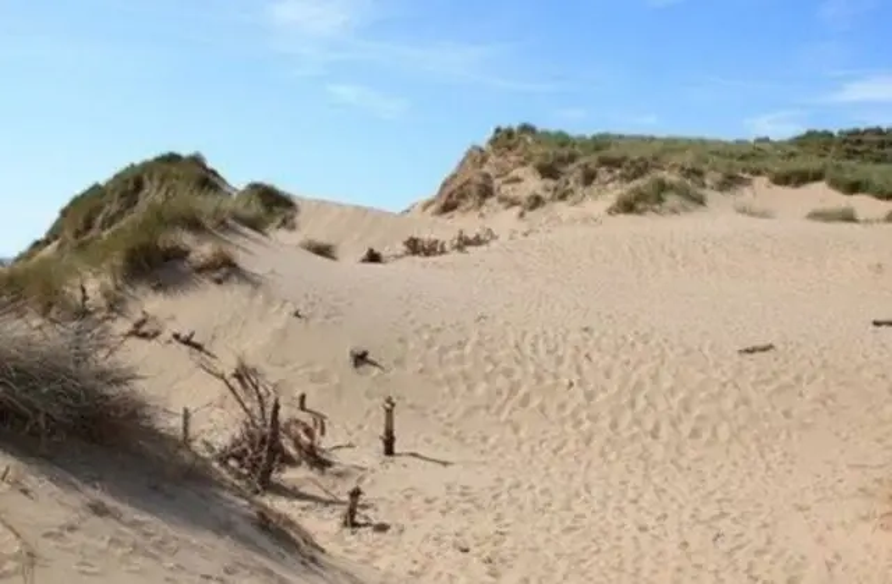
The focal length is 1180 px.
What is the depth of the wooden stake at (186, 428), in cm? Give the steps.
Edge pixels: (186, 406), (186, 445)
Physical span ≈ 27.4 cm
Apparent span = 445 - 406 = 39 px
Depth = focal length · physical span / apparent span = 1180 · 27.4 / 39 = 829.0 cm
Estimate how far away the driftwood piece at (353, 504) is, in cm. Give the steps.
Edge pixels: (356, 485), (350, 528)
Physical span ≈ 32.4 cm
Apparent span = √((356 - 350)² + (528 - 485)²) = 43 px
Depth = focal length · physical span / apparent span = 1180 · 32.4 / 43 = 889.1 cm
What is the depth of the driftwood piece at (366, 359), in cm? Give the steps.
Edge pixels: (351, 365), (382, 366)
Physical span ≈ 33.6 cm
Apparent span = √((382 - 351)² + (366 - 365)²) = 31 px
Depth = focal length · physical span / apparent span = 1180 · 33.6 / 31 = 1279.0 cm
